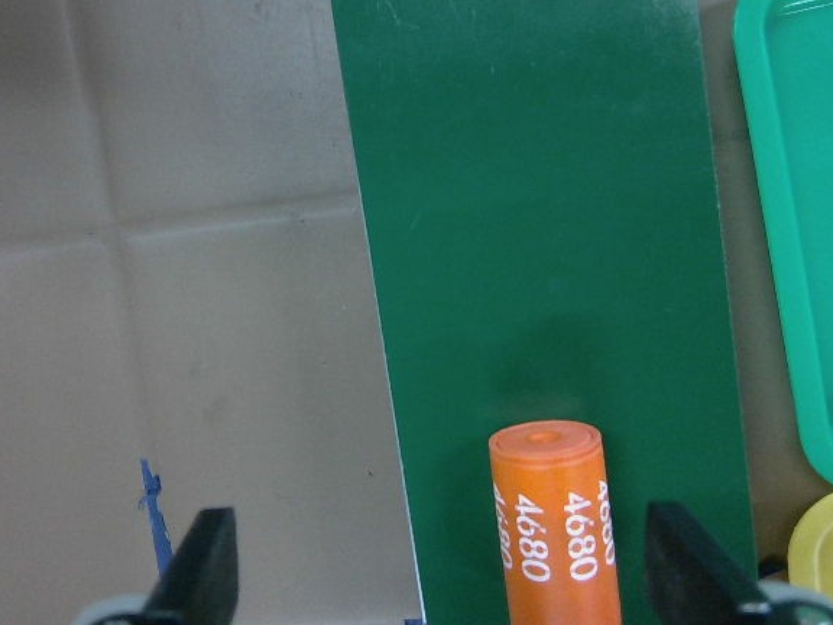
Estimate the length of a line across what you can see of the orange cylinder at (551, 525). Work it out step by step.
Real size ≈ 4.0 cm
Edges: (499, 531), (611, 519)
Apparent size = sqrt((611 - 499)^2 + (531 - 519)^2) = 113 px
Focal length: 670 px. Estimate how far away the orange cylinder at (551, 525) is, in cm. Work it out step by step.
Depth = focal length * real size / apparent size = 670 * 4.0 / 113 = 23.7 cm
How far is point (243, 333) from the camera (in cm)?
37.8
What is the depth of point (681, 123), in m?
0.275
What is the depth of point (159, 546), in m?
0.396
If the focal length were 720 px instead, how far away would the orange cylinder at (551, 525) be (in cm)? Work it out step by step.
Depth = focal length * real size / apparent size = 720 * 4.0 / 113 = 25.5 cm
